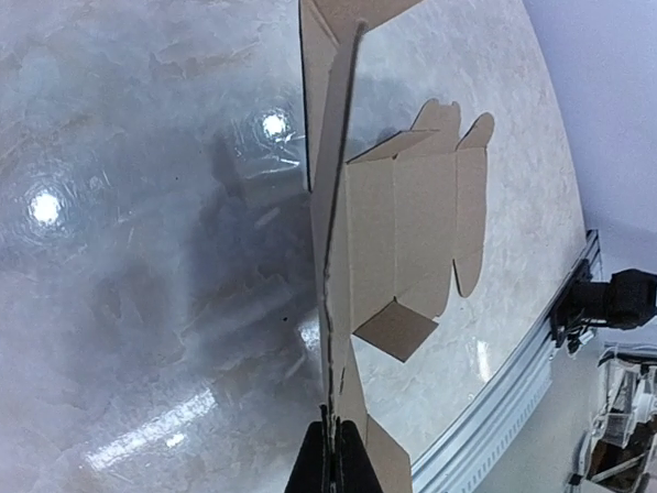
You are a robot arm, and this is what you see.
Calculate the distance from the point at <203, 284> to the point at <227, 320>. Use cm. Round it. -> 3 cm
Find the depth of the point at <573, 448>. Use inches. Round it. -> 25 in
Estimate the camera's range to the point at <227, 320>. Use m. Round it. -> 0.23 m
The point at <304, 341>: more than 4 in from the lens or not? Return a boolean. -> True
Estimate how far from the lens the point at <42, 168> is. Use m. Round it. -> 0.17 m
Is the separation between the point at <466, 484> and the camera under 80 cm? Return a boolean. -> True
